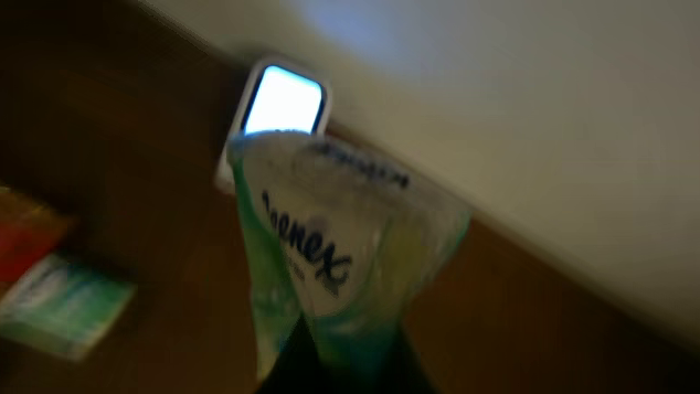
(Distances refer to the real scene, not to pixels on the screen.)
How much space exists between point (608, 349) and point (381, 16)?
598mm

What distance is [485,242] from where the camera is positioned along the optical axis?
524 millimetres

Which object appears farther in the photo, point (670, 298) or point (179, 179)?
point (670, 298)

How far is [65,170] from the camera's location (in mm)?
342

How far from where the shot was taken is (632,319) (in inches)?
22.81

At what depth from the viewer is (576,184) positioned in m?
0.382

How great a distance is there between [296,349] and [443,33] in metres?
0.302

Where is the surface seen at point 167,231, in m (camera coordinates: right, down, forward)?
(-0.186, 0.035, 0.362)

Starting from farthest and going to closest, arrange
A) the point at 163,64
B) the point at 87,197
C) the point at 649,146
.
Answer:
the point at 163,64 → the point at 87,197 → the point at 649,146

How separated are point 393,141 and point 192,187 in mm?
239

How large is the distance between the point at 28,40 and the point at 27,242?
0.217 metres

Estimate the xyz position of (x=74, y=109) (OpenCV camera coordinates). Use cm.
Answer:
(-28.4, -9.0, 36.3)

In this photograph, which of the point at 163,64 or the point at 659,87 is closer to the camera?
the point at 659,87

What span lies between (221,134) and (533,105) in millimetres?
331

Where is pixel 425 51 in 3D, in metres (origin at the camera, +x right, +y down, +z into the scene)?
(0.069, -0.133, 0.326)

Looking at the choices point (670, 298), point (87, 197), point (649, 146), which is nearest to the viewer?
point (649, 146)

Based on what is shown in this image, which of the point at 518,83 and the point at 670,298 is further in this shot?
the point at 670,298

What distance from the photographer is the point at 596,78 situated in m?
0.283

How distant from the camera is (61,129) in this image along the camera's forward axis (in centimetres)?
35.2

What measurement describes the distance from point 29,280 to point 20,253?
0.083ft

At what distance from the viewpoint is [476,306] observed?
0.483m

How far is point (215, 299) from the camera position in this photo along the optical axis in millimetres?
360

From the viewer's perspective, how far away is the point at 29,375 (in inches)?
11.29
